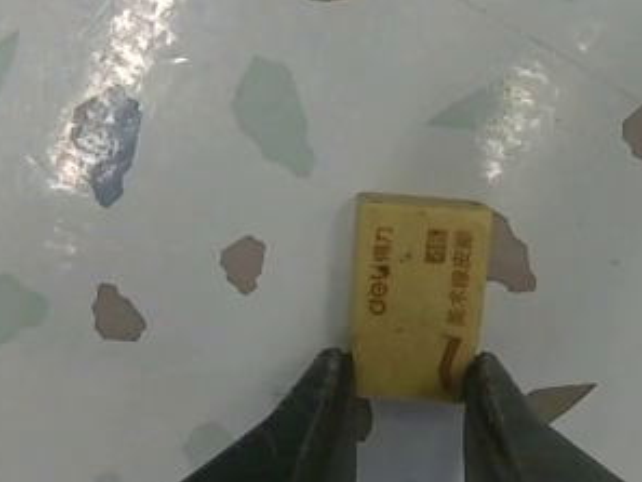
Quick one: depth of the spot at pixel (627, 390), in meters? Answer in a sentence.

The spot at pixel (627, 390) appears at a camera distance of 0.151 metres.

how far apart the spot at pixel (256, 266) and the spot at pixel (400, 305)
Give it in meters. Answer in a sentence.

The actual distance between the spot at pixel (256, 266) and the spot at pixel (400, 305) is close to 0.028 metres.

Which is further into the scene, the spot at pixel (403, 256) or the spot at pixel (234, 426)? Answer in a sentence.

Between the spot at pixel (403, 256) and the spot at pixel (234, 426), the greater distance from the camera belongs to the spot at pixel (234, 426).

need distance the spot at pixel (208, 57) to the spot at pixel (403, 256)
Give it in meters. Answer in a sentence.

Taking depth into account, the spot at pixel (208, 57) and the spot at pixel (403, 256) are 0.046 metres apart.

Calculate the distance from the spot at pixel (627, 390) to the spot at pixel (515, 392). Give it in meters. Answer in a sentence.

The spot at pixel (515, 392) lies at a distance from the spot at pixel (627, 390) of about 0.043 metres.

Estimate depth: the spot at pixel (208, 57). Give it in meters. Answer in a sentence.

The spot at pixel (208, 57) is at a depth of 0.143 metres.

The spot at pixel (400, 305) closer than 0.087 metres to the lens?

No.

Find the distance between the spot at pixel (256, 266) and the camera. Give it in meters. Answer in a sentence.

The depth of the spot at pixel (256, 266) is 0.150 metres.

